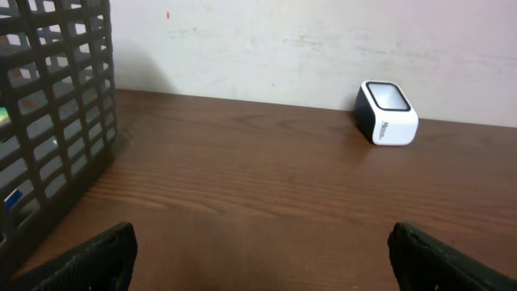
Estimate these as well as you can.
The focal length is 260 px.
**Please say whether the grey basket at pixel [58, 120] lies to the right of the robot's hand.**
No.

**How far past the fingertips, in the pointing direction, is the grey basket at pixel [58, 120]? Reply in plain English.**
The axial distance from the jaws to the grey basket at pixel [58, 120] is 15.6cm.

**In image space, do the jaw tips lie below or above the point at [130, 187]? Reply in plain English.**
In the photo, the jaw tips are below the point at [130, 187].

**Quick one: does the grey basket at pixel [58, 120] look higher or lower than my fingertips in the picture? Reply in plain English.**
The grey basket at pixel [58, 120] is higher in the picture.

